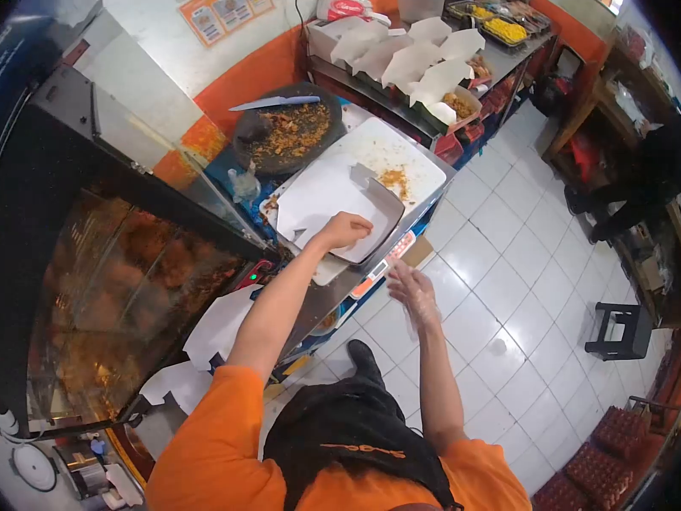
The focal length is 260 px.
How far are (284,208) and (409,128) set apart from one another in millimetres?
471

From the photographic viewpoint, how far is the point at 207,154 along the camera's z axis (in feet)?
2.562

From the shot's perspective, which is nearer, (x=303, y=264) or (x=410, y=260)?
(x=303, y=264)

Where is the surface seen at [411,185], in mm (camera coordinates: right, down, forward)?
(187, -182, 647)

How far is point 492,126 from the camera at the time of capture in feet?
4.499

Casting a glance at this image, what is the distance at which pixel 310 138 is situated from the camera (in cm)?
68.9

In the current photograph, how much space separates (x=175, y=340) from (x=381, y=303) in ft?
3.708

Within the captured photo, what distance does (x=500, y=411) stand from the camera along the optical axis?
48.09 inches

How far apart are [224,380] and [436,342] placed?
386 millimetres

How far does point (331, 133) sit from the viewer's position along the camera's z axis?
0.691 m

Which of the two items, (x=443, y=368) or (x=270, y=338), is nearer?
(x=270, y=338)

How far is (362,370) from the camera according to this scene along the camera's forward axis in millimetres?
1350

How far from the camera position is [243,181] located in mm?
718

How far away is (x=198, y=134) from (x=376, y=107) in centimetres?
60.0

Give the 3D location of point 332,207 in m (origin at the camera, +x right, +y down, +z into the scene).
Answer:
(-0.021, -0.124, 0.670)

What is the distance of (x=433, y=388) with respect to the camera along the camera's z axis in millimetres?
442

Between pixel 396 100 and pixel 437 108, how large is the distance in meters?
0.142

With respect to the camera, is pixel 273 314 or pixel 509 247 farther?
pixel 509 247

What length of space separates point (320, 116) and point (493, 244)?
4.180 ft

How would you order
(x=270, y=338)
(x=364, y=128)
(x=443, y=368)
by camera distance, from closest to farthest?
(x=270, y=338)
(x=443, y=368)
(x=364, y=128)

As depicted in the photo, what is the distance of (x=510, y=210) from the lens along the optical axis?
1420 mm

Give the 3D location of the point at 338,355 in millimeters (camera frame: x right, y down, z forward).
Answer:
(-8, 572, 1424)

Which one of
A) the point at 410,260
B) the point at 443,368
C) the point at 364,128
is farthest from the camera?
the point at 410,260
